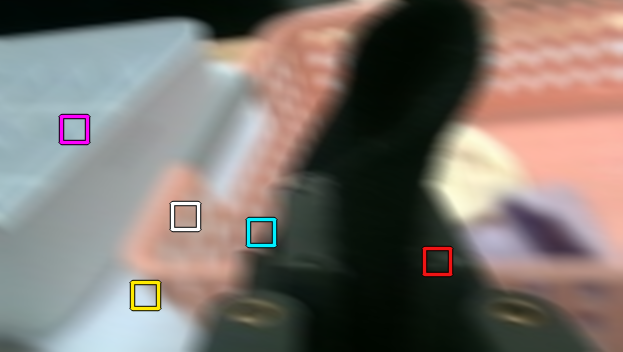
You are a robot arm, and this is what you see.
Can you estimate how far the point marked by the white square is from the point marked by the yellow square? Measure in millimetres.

99

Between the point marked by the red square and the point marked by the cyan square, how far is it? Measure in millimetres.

227

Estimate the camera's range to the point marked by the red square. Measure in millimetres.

79

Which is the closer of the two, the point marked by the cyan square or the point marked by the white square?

point marked by the white square

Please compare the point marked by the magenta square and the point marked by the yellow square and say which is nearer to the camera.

point marked by the yellow square

